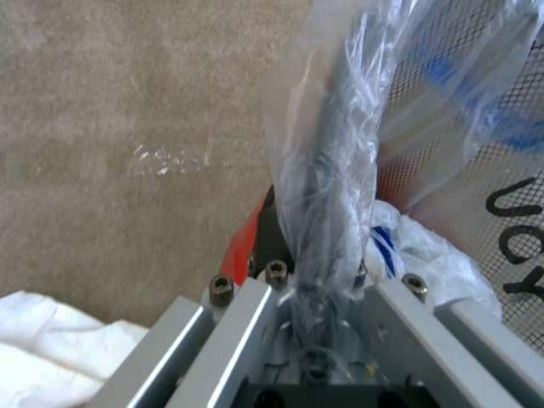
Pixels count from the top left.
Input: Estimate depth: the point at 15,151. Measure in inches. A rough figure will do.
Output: From the lens, the point at 15,151 is about 17 in away.
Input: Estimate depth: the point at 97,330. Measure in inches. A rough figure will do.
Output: From the lens, the point at 97,330 is about 15 in away.
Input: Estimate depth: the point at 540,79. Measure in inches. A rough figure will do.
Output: From the lens, the point at 540,79 is about 6 in away.
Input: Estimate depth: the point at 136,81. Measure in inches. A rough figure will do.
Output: From the lens, the point at 136,81 is about 20 in away.
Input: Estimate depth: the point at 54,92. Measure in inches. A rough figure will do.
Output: From the lens, the point at 54,92 is about 18 in away.
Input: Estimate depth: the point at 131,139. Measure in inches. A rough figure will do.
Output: From the lens, the point at 131,139 is about 19 in away.
